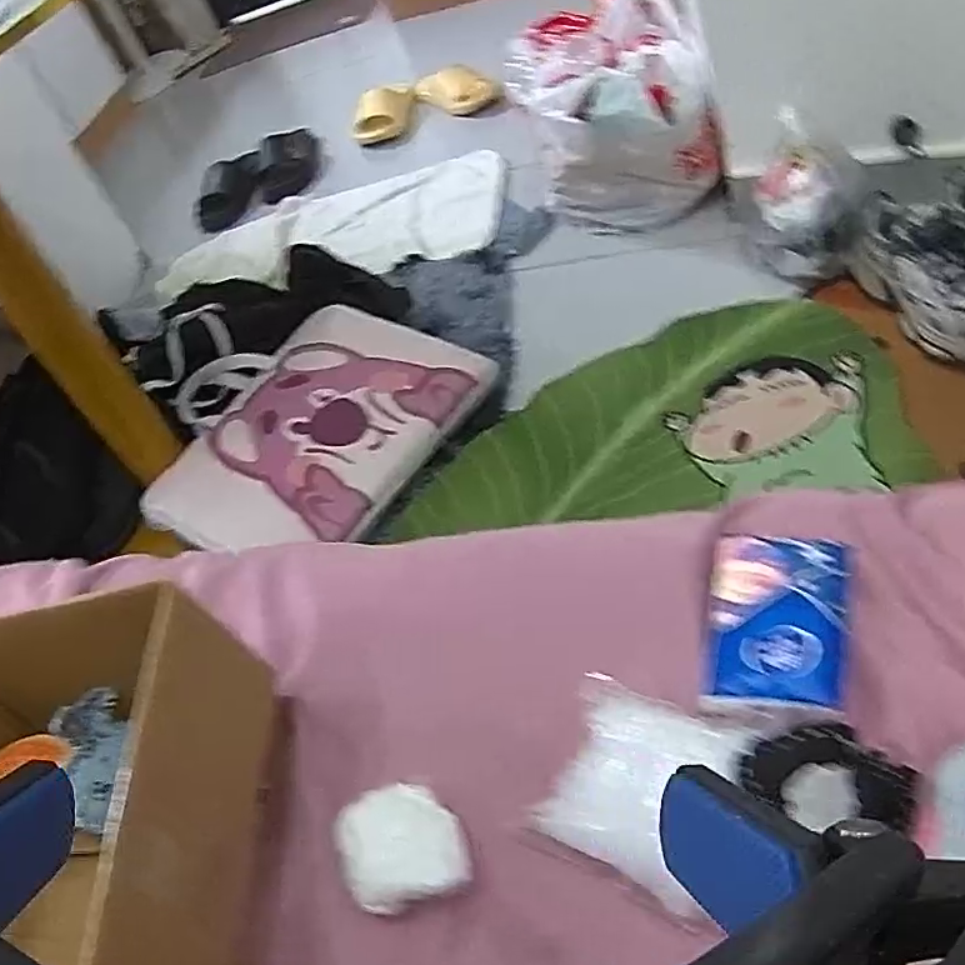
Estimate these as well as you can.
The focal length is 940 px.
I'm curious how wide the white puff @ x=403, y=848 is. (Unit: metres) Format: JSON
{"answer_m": 0.046}
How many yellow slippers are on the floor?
Two
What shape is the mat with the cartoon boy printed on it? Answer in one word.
Leaf
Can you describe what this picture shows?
A gripper's blue-tipped jaws hover over a pink cloth holding a cardboard box and several small items, with footwear, mats and plastic bags on the tiled floor beyond.
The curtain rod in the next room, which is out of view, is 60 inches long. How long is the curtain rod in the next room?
The curtain rod is 60 inches long.
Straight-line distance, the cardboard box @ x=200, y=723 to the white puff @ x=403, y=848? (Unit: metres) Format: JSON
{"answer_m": 0.085}
